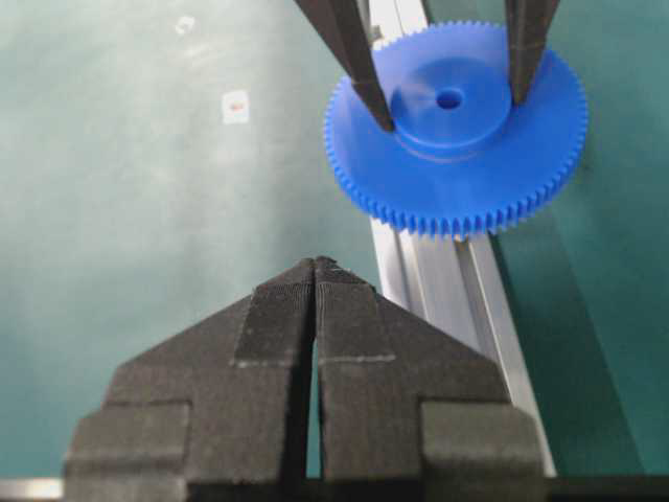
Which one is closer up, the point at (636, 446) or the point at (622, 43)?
point at (636, 446)
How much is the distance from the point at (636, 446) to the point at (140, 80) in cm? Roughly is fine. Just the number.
39
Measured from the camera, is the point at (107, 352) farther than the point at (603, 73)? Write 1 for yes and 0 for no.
0
